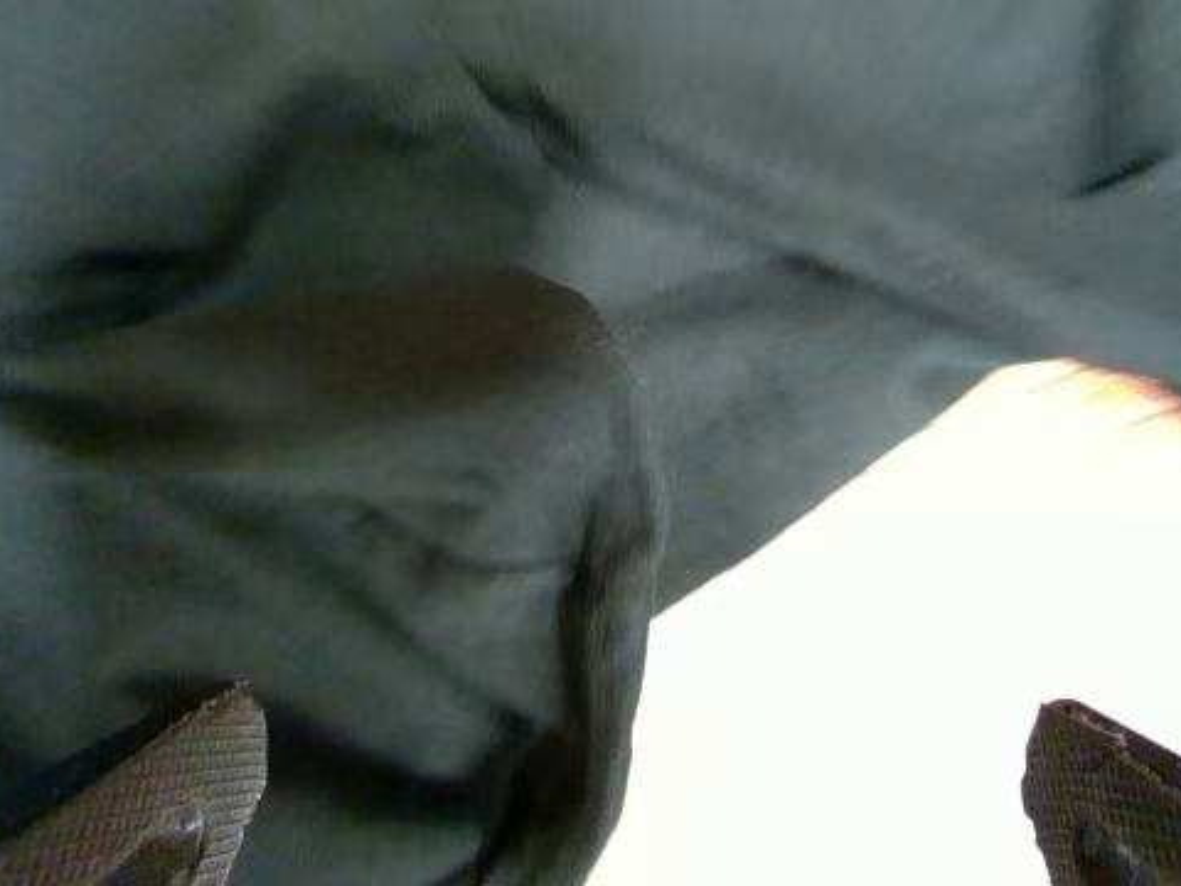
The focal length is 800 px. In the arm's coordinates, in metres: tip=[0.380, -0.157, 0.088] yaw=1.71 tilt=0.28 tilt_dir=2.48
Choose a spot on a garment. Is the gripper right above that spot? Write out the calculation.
Garment: at (284, 454)
Going straight down, the gripper lands at: (564, 490)
Error right in the picture ≈ -0.058 m
Error up in the picture ≈ 0.011 m
Picture right, in the arm's axes = (cos(yaw), sin(yaw)) = (cos(1.71), sin(1.71)) = (-0.139, 0.990)
Picture up, in the arm's axes = (-sin(yaw), cos(yaw)) = (-0.990, -0.139)
Move = error right × picture right + error up × picture up = -0.058 × (-0.139, 0.990) + 0.011 × (-0.990, -0.139) = (-0.003, -0.059) m
Goal = tip + move = (0.380, -0.157) + (-0.003, -0.059) = (0.377, -0.216) m
Length of the move = √((-0.003)² + (-0.059)²) = 0.059 m
Lined up (within 0.02 m)? 0.059 ≥ 0.02, so no
